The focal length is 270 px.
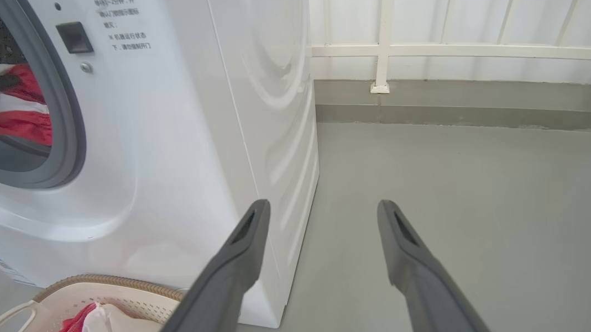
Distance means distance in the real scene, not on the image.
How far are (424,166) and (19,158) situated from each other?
2.988ft

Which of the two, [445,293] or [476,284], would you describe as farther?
[476,284]

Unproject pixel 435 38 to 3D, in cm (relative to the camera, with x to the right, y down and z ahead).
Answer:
(55.4, -50.6, 106.5)

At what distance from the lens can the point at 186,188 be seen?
274 millimetres

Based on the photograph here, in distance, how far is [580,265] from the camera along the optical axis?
503 millimetres

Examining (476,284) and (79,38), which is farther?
(476,284)

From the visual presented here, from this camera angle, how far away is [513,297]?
47.3 cm

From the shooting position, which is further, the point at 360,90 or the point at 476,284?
the point at 360,90

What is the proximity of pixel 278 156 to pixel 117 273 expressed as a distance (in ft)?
1.042

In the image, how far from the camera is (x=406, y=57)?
1171mm

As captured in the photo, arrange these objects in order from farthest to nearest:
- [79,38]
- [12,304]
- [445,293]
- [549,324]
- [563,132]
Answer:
[563,132] > [12,304] > [549,324] > [79,38] > [445,293]

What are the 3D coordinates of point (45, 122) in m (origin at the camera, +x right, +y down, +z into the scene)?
(-0.308, -0.054, 0.349)

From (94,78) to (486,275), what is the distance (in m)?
0.700

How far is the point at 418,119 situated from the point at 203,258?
953 mm

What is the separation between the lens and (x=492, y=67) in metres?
1.107

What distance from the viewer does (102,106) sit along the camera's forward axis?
261 millimetres

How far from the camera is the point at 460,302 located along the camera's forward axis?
0.059 metres

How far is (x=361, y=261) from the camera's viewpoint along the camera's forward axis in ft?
1.902

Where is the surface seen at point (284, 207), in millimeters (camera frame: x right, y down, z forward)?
(-19, 72, 457)

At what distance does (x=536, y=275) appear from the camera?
501mm

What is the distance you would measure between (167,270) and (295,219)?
0.240 m

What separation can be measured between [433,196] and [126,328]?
735mm

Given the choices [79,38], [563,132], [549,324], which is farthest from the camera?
[563,132]
